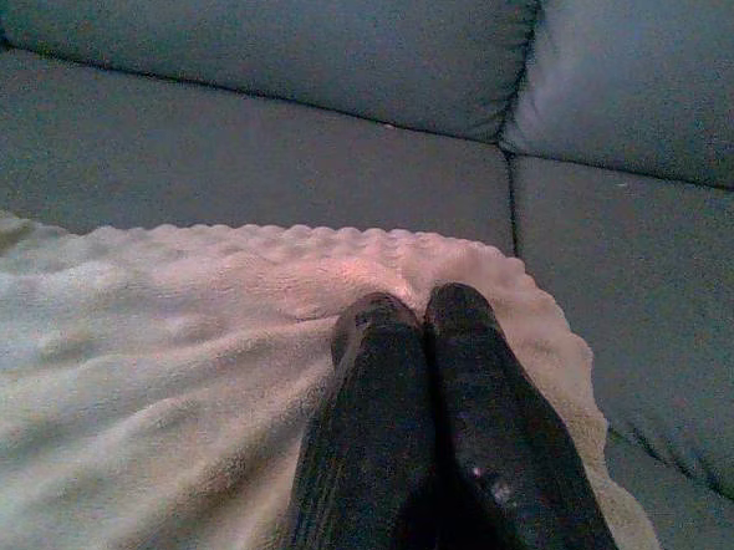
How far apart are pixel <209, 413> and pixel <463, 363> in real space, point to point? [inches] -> 2.0
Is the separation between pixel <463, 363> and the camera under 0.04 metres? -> No.
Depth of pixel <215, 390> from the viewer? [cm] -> 9.7
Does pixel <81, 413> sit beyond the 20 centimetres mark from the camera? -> No.
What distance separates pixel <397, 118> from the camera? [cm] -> 50.7
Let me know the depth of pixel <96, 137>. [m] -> 0.426
